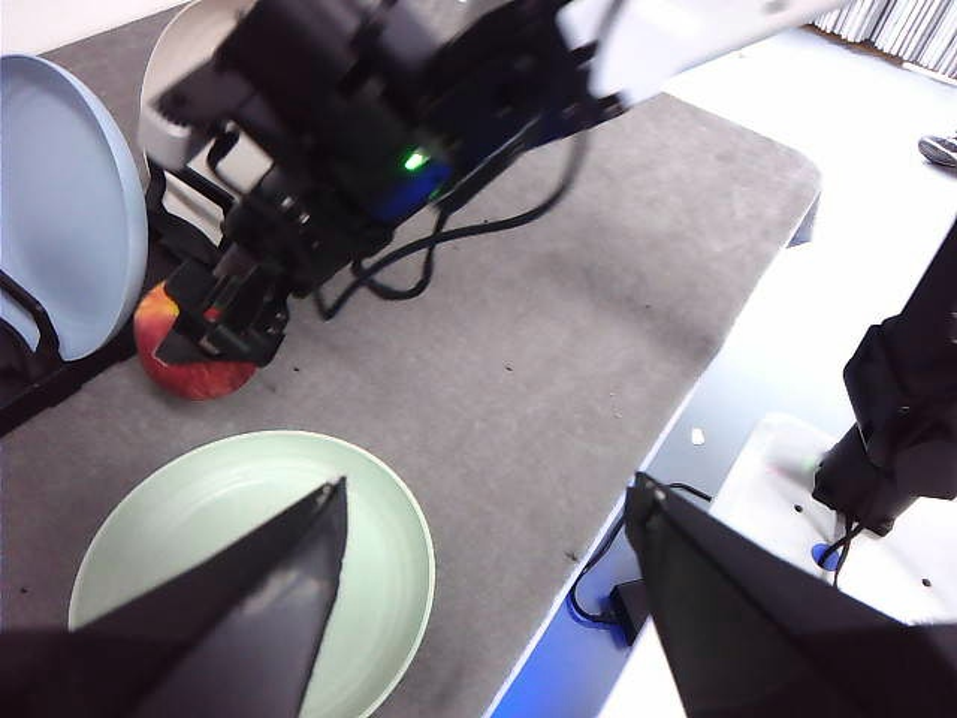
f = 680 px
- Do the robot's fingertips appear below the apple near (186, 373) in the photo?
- yes
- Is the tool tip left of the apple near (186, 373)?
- no
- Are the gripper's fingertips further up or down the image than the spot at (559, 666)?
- up
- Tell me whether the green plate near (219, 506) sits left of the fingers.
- yes
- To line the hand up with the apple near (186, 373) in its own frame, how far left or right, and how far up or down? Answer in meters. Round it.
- 0.20 meters to the left; 0.09 meters down
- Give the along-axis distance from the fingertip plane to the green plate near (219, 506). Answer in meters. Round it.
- about 0.26 meters
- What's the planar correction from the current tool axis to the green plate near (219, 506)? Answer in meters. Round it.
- 0.17 meters to the left; 0.17 meters down
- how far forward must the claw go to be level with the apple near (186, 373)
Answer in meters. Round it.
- about 0.29 meters
